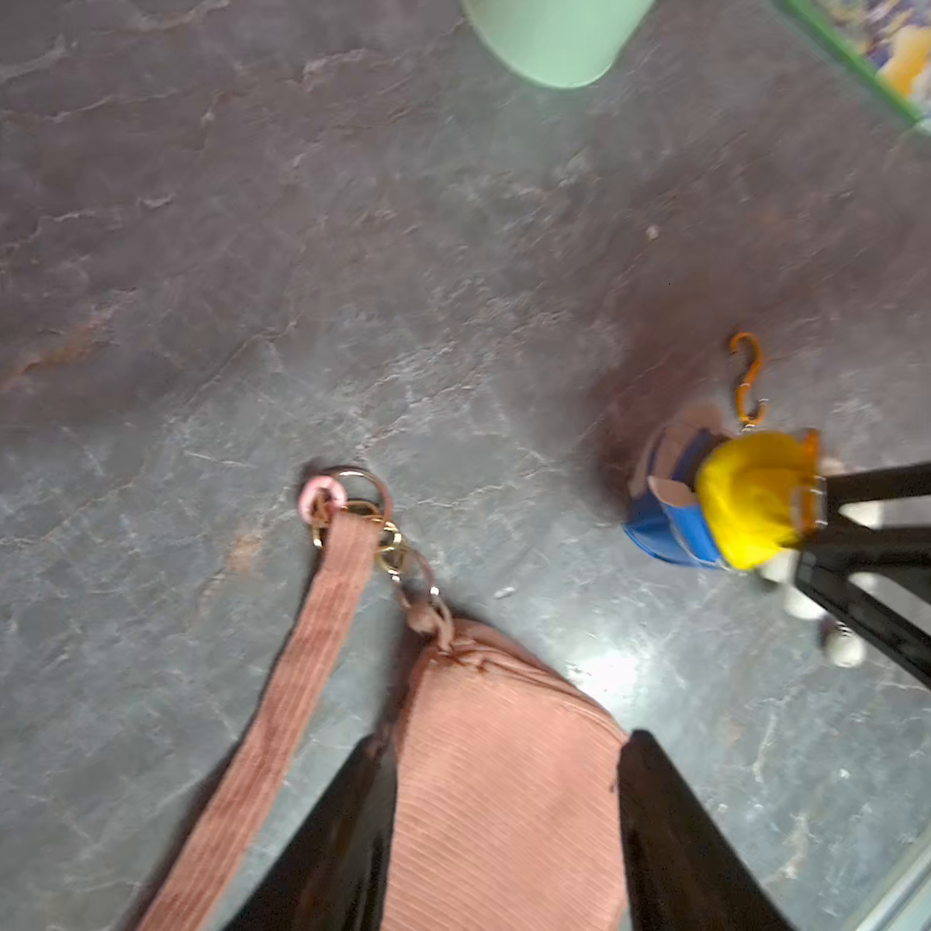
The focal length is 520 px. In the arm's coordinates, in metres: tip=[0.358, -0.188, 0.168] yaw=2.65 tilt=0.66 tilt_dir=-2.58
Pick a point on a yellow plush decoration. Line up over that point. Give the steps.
Yellow plush decoration: at (756, 473)
Going straight down, the gripper lands at: (383, 610)
Error right in the image ≈ 0.136 m
Error up in the image ≈ 0.056 m
Image right, in the arm's axes = (cos(yaw), sin(yaw)) = (cos(2.65), sin(2.65)) = (-0.882, 0.472)
Image up, in the arm's axes = (-sin(yaw), cos(yaw)) = (-0.472, -0.882)
Move = error right × image right + error up × image up = 0.136 × (-0.882, 0.472) + 0.056 × (-0.472, -0.882) = (-0.146, 0.015) m
Target = tip + move = (0.358, -0.188) + (-0.146, 0.015) = (0.212, -0.173) m
Distance to move = √((-0.146)² + 0.015²) = 0.147 m
Lined up before moving (within 0.02 m)? 0.147 ≥ 0.02, so no
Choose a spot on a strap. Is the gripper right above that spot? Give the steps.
Strap: at (229, 822)
Going straight down, the gripper lands at: (383, 610)
Error right in the image ≈ -0.061 m
Error up in the image ≈ -0.073 m
Image right, in the arm's axes = (cos(yaw), sin(yaw)) = (cos(2.65), sin(2.65)) = (-0.882, 0.472)
Image up, in the arm's axes = (-sin(yaw), cos(yaw)) = (-0.472, -0.882)
Move = error right × image right + error up × image up = -0.061 × (-0.882, 0.472) + (-0.073) × (-0.472, -0.882) = (0.088, 0.036) m
Target = tip + move = (0.358, -0.188) + (0.088, 0.036) = (0.446, -0.152) m
Distance to move = √(0.088² + 0.036²) = 0.095 m
Lined up (within 0.02 m)? 0.095 ≥ 0.02, so no
